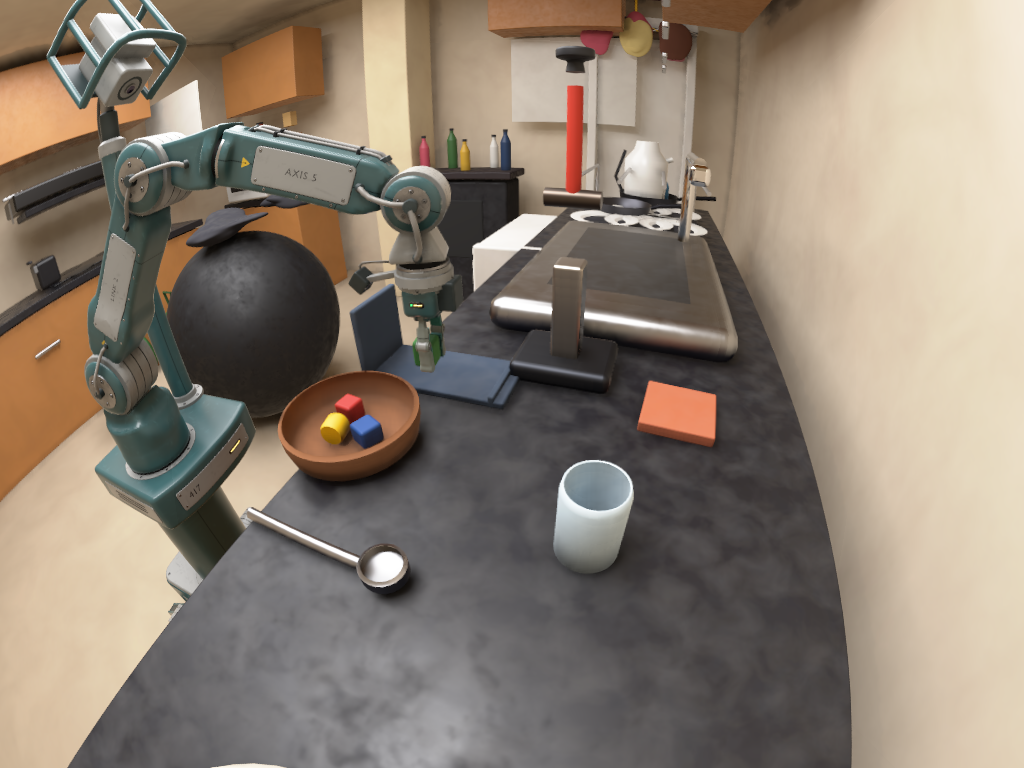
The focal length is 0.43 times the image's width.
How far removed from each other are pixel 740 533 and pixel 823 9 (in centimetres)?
154.2

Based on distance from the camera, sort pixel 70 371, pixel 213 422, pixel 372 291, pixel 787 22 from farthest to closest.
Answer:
pixel 372 291 → pixel 70 371 → pixel 787 22 → pixel 213 422

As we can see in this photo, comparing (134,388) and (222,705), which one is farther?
(134,388)

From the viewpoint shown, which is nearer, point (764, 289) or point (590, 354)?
point (590, 354)

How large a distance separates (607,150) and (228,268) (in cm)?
247.0

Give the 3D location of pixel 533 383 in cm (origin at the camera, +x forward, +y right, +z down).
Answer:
(68.9, 3.4, -0.1)

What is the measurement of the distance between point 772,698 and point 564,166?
321.5 centimetres

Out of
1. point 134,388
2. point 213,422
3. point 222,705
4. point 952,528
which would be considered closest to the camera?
point 222,705

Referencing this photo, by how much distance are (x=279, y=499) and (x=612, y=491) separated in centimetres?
39.7

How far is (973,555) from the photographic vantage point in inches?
12.14

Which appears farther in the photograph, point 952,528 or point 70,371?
point 70,371

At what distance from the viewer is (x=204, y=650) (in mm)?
303

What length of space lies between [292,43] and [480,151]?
1.80m

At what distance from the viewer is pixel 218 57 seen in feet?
9.21

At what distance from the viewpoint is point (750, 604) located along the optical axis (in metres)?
0.36

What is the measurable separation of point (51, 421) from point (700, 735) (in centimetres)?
345.3

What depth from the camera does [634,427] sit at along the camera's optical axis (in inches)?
23.42

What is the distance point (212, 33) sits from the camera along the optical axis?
7.842 feet

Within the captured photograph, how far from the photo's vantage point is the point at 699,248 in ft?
3.73

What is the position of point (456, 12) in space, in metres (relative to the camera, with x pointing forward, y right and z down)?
(2.409, -0.411, -2.750)

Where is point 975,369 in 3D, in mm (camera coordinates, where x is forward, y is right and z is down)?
(373, 663, -21)

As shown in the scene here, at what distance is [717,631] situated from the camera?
1.107ft

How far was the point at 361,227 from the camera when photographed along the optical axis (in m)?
3.69
